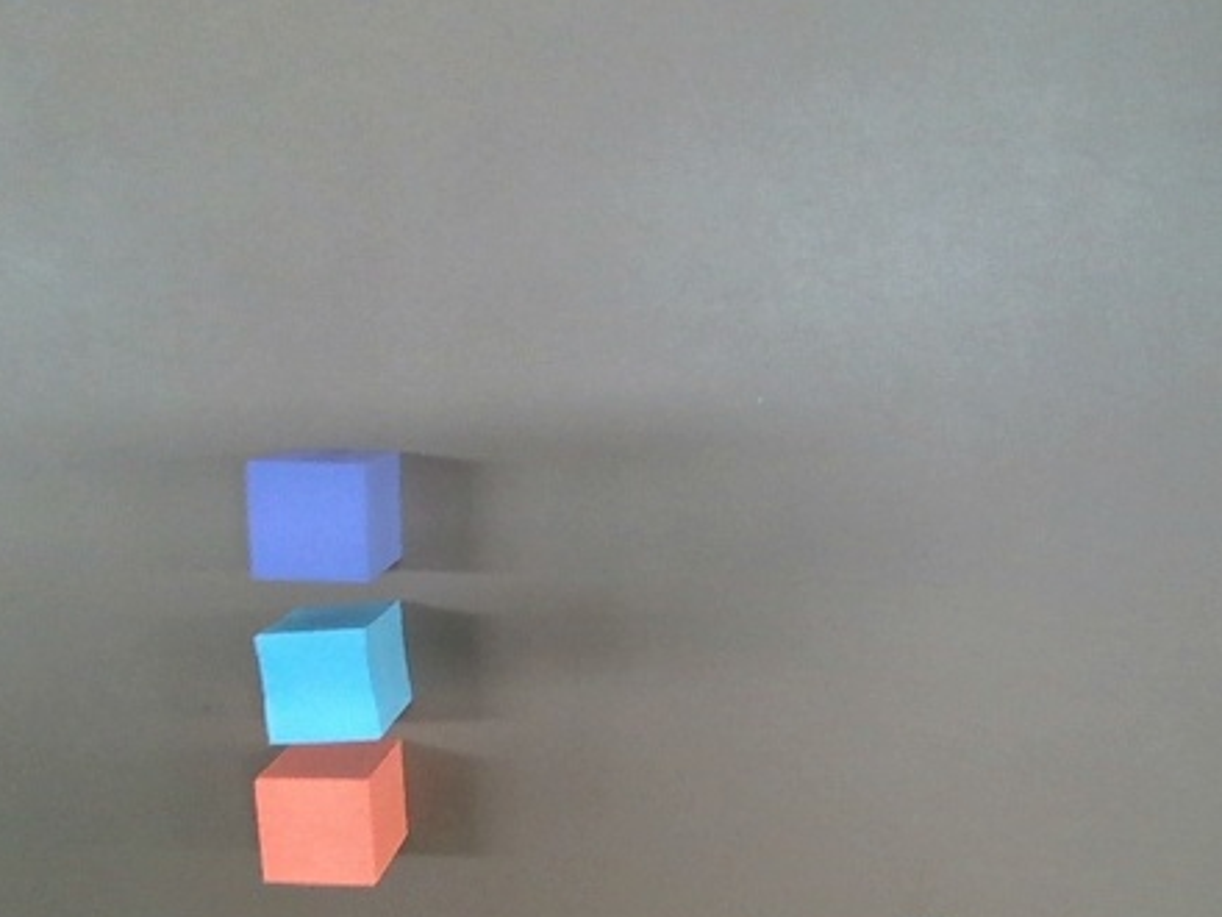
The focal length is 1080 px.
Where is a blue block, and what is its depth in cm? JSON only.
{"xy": [334, 679], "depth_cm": 54.1}
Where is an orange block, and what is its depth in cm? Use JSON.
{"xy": [329, 796], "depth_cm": 56.1}
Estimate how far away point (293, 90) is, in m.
0.542
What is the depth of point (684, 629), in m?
0.590
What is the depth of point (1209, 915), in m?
0.605
